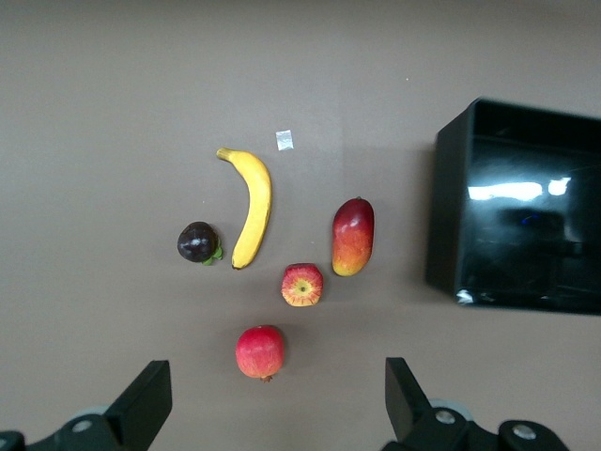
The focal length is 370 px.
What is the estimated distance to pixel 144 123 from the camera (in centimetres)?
57.4

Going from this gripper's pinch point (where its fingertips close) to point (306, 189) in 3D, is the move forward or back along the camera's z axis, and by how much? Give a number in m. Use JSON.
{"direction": "forward", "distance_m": 0.424}

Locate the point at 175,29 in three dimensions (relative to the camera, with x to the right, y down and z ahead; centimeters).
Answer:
(-19.9, -31.0, 56.1)

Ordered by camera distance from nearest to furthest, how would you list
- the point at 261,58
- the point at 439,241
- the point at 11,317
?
the point at 439,241 → the point at 261,58 → the point at 11,317

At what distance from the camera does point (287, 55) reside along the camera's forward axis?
0.566 meters

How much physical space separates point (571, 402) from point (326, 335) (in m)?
0.442

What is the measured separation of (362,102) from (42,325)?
644mm

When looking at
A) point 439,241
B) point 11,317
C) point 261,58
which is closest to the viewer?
point 439,241

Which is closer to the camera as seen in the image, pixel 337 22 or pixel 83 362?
pixel 337 22

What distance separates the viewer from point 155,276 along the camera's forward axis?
23.62 inches

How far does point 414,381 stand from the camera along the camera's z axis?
0.128 meters

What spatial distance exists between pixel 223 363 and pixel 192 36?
531mm

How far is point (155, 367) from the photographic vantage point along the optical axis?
14.1 cm

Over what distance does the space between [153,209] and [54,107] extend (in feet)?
0.727

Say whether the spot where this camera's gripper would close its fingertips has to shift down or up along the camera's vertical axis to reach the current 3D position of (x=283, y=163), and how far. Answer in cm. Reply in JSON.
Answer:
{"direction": "up", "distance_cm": 16.9}

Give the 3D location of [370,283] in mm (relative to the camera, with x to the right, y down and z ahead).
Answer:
(111, 89, 603)

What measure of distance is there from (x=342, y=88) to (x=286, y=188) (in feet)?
0.587

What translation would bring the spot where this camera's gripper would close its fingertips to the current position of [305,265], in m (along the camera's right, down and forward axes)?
(0.014, -0.007, 0.399)

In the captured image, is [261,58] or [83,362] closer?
[261,58]

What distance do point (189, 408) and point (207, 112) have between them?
19.60 inches

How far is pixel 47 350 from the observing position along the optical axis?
61.1cm

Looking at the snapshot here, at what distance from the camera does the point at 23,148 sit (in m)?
0.577

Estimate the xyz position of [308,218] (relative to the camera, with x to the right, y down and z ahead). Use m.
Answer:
(0.008, -0.018, 0.593)

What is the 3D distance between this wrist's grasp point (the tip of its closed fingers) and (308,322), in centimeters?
45.6

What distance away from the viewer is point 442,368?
61.8cm

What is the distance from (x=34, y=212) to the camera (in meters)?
0.587
